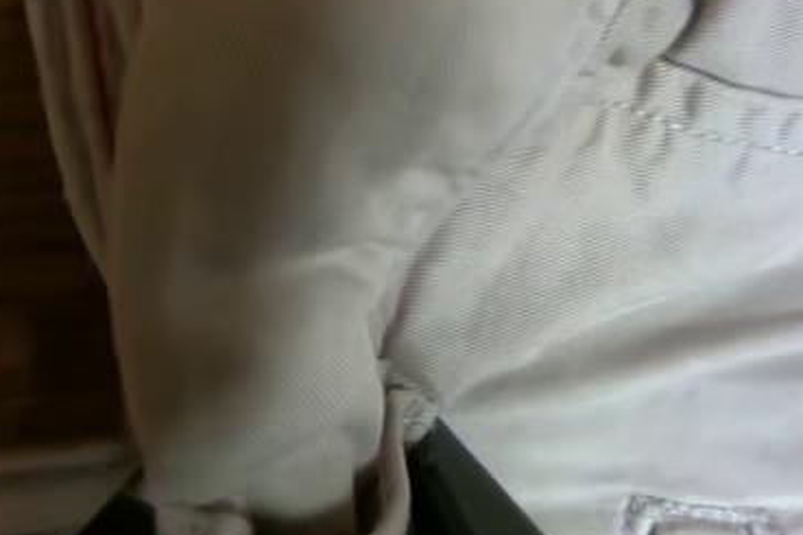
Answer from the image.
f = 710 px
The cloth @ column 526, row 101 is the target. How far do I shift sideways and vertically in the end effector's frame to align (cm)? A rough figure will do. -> 3 right, then 4 up
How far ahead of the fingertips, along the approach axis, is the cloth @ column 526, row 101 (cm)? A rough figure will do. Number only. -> 2
